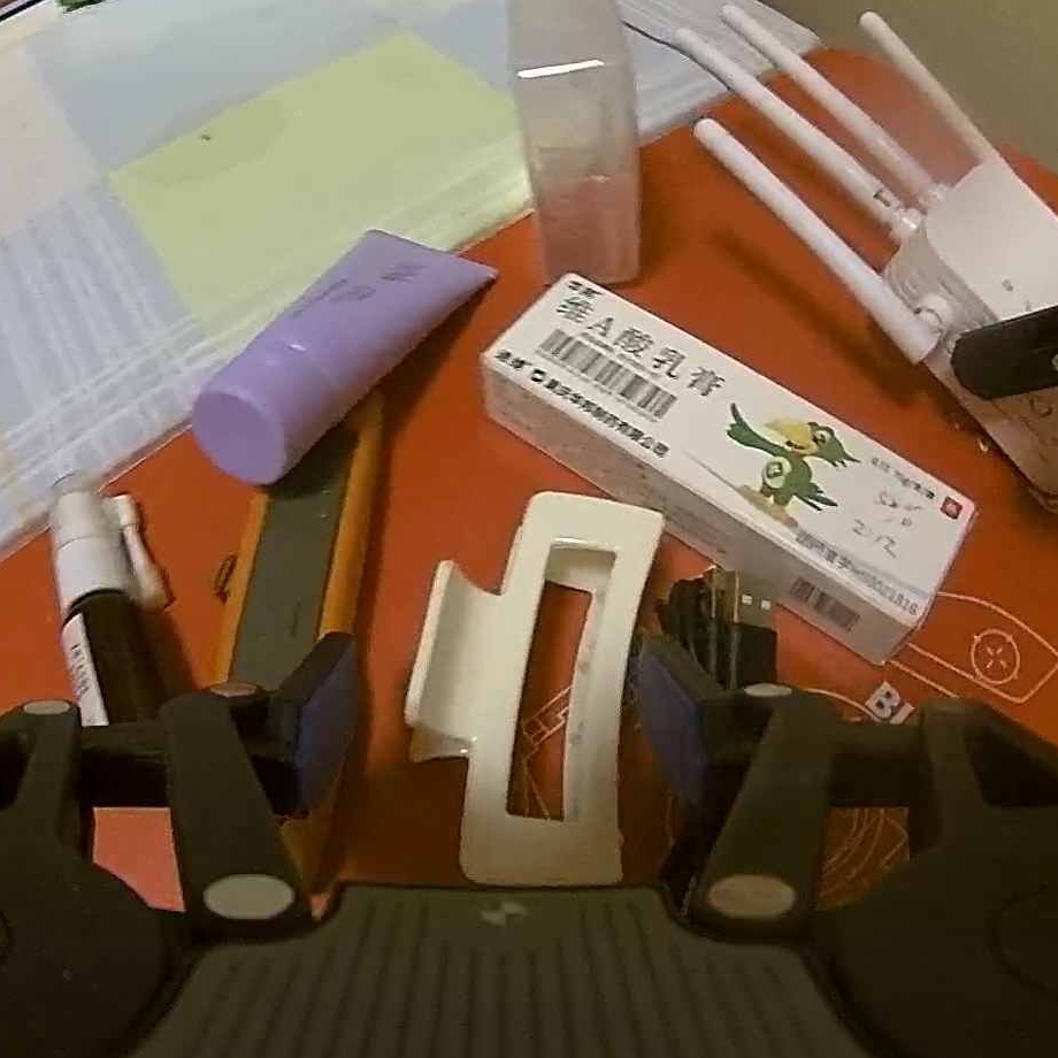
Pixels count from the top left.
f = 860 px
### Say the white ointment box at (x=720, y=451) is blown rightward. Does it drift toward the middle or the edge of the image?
The edge.

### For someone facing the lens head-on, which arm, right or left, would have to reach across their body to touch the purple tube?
Left.

